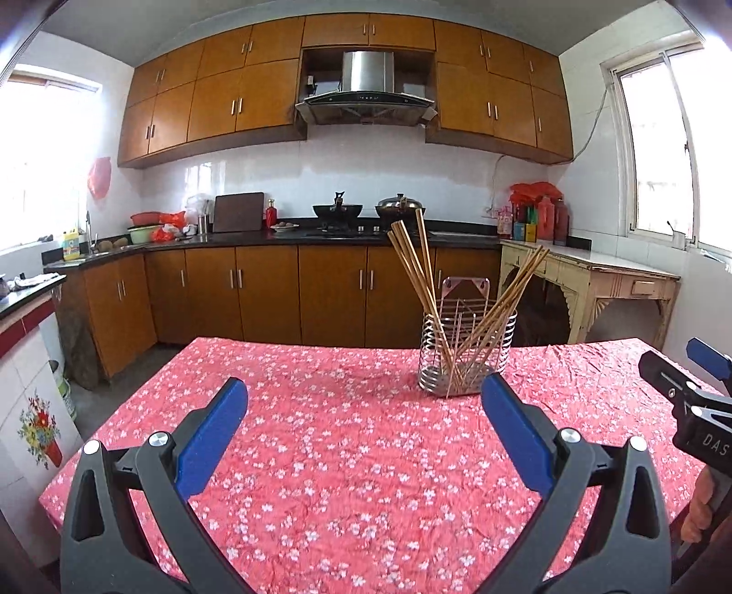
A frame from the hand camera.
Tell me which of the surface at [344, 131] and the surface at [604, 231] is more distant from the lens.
The surface at [344, 131].
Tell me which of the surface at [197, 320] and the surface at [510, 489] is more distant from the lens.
The surface at [197, 320].
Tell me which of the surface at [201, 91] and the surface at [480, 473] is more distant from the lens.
The surface at [201, 91].
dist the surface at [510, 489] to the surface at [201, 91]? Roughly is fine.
2.4 m.
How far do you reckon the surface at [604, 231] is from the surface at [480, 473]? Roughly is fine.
1.9 m.
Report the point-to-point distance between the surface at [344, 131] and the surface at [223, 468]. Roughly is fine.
2.1 m.
